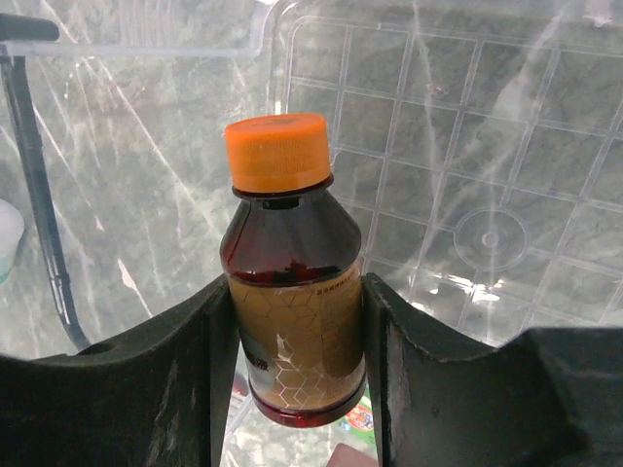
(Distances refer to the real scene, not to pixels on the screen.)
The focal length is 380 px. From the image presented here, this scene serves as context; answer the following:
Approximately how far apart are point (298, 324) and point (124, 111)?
15.3 cm

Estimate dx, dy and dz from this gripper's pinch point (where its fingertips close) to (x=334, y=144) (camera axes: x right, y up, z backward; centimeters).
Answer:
(0.9, 5.1, -0.4)

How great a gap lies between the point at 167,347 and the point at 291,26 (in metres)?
0.123

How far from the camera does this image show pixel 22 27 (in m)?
0.201

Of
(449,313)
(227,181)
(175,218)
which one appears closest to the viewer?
(449,313)

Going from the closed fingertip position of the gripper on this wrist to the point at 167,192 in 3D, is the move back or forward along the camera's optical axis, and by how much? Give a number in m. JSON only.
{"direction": "forward", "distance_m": 0.052}

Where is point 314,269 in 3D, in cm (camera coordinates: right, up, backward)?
(-0.1, -1.1, -10.4)

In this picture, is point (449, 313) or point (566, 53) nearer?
point (566, 53)

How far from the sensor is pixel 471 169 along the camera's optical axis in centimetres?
13.6

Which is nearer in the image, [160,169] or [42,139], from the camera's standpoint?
[160,169]

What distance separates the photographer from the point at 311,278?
10.5 centimetres

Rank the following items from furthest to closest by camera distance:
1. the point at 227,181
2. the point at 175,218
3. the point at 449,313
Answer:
the point at 175,218 → the point at 227,181 → the point at 449,313

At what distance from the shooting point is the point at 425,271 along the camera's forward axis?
158 millimetres

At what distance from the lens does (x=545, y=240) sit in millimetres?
134

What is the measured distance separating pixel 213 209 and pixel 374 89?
0.326ft

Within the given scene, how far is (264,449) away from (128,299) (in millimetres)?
135

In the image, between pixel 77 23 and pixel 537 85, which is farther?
pixel 77 23

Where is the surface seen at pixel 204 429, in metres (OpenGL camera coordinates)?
(-0.027, -0.048, -0.091)

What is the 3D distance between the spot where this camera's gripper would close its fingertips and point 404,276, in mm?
42

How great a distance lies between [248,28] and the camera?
0.151m

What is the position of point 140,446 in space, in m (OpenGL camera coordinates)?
(-0.030, -0.037, -0.064)

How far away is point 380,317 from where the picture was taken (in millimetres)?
97

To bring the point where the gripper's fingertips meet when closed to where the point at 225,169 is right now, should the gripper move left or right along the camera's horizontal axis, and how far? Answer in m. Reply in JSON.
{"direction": "left", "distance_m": 0.041}

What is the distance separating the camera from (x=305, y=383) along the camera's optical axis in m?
0.120

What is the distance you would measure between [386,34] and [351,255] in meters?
0.079

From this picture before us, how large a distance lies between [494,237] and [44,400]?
13.9 cm

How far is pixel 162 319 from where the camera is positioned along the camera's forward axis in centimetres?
9.3
